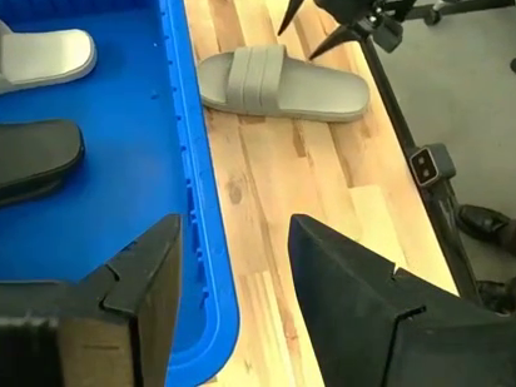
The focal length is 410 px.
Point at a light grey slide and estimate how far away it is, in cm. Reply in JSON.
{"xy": [258, 82], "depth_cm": 55.3}
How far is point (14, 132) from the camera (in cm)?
50.5
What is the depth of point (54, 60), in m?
0.606
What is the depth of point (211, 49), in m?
0.645
